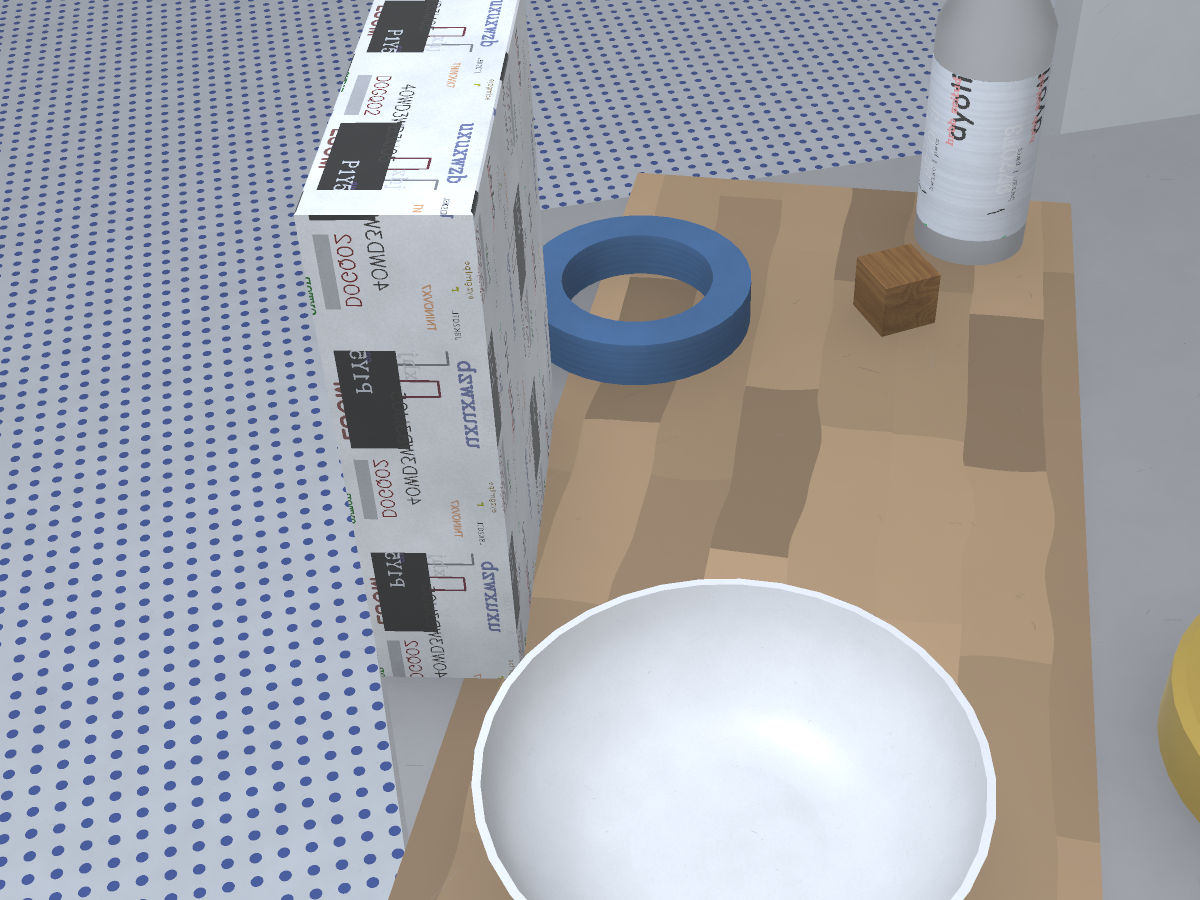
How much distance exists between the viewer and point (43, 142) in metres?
2.70

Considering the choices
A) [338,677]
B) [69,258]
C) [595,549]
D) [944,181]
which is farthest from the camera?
[69,258]

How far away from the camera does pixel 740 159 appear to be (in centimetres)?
257.6

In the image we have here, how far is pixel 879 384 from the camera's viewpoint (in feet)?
2.50

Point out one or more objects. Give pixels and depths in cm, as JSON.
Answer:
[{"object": "box", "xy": [436, 328], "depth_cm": 51.7}]

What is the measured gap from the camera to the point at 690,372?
770mm

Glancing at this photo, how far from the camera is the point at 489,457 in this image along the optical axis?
21.74 inches

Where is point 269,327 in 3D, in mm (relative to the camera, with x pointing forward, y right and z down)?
(2271, -474, -176)

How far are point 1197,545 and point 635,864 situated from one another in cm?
28.7

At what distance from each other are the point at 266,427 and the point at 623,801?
159.7 centimetres

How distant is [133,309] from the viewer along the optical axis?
231.8 cm

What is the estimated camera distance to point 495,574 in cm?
59.0

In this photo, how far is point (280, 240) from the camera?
2444 millimetres

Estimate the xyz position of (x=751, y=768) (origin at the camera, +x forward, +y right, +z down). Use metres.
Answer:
(0.587, 0.056, 0.118)

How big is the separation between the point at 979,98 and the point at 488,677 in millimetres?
377

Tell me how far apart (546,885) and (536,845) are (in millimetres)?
17

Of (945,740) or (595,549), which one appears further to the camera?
(595,549)

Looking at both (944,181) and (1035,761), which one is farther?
(944,181)
